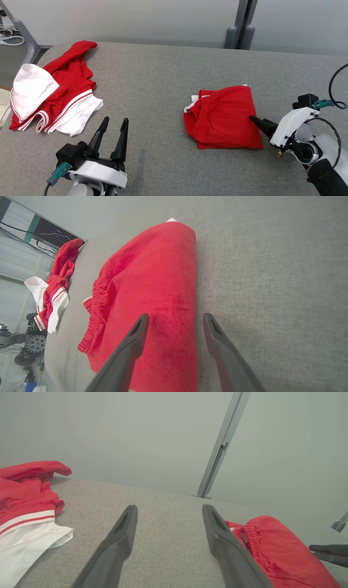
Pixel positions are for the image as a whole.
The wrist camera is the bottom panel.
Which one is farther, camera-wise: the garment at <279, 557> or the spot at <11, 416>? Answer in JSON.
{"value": "spot at <11, 416>"}
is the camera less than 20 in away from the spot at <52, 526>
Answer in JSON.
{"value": true}
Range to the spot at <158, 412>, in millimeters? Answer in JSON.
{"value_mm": 628}
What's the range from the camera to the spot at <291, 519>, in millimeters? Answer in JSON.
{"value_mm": 497}
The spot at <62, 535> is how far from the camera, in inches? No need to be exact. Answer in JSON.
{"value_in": 8}
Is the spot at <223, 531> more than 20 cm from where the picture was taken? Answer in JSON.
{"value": false}
